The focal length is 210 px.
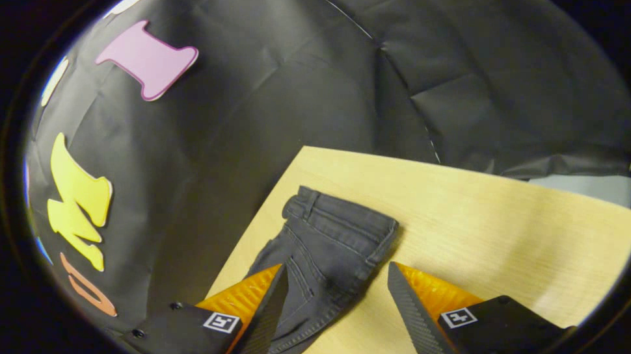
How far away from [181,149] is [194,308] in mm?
431

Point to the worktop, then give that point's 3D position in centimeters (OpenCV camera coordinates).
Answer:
(488, 236), at (12.7, 4.9, 10.8)

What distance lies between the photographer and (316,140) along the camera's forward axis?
1.834 feet

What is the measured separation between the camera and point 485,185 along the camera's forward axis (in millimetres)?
133

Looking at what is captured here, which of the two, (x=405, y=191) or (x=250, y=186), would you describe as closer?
(x=405, y=191)

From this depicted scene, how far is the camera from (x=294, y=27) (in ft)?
1.354

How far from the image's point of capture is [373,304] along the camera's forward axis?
5.51 inches

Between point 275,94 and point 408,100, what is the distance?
432 millimetres

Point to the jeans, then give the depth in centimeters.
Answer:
(323, 268), 19.6 centimeters

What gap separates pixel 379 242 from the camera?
0.168 metres

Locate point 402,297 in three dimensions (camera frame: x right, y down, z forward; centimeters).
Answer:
(5.0, 8.1, 9.5)

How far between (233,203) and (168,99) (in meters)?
0.334

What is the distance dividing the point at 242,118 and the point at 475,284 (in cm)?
52.8

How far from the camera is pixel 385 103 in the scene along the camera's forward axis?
0.557 m

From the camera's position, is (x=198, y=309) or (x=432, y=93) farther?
(x=432, y=93)

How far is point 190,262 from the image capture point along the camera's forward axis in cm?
45.7

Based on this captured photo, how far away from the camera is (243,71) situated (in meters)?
0.428

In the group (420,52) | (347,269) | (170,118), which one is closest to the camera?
(347,269)

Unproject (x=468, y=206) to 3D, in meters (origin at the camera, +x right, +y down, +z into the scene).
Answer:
(0.125, 0.027, 0.137)
